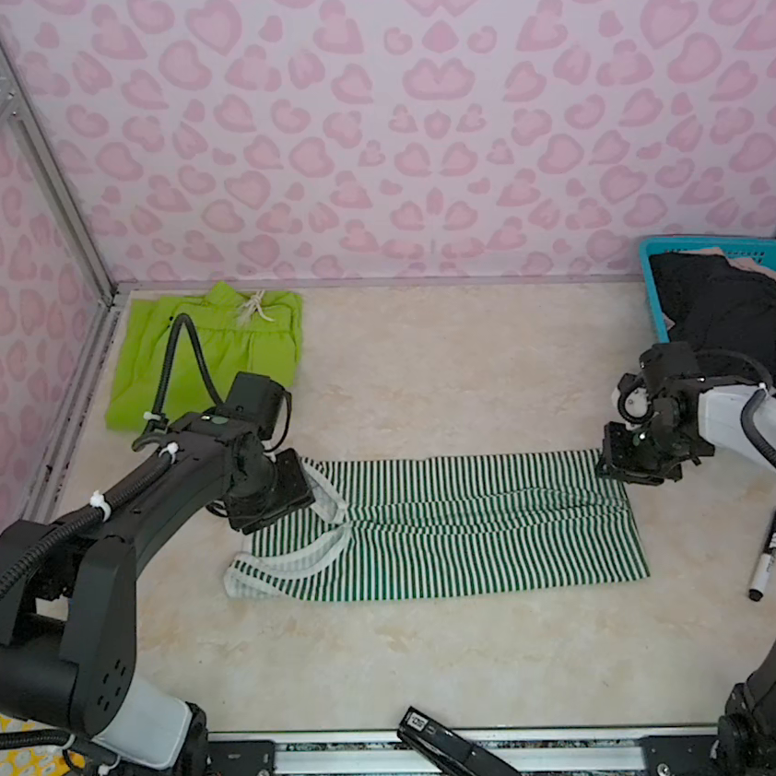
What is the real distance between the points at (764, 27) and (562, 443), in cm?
63.3
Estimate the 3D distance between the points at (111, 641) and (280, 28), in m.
0.783
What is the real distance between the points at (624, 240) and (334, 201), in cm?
51.0
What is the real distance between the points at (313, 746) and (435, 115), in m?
0.844
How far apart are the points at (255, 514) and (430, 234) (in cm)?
58.9
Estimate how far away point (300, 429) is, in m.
1.044
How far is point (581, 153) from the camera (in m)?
1.074
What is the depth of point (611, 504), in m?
0.931
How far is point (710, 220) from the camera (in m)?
1.177
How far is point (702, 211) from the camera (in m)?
1.158
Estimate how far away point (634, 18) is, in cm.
92.4
